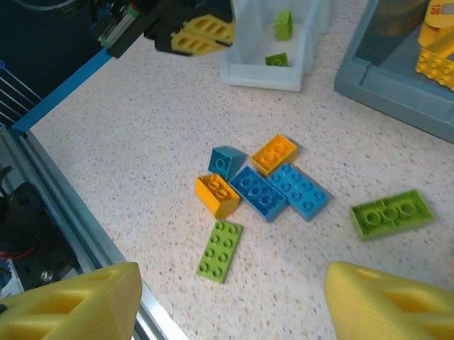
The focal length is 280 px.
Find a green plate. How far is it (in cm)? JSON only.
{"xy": [220, 249], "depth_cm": 30.3}
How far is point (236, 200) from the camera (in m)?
0.32
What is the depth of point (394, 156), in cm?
30.7
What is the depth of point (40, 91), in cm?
60.1
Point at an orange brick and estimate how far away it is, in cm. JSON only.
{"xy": [218, 195], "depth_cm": 31.6}
